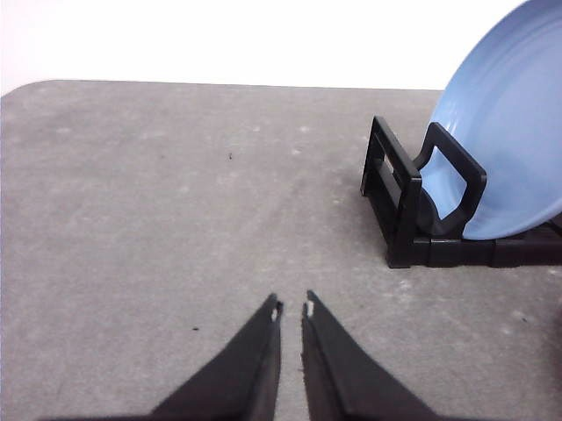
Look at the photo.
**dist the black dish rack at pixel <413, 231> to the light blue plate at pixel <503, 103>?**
~0.157 m

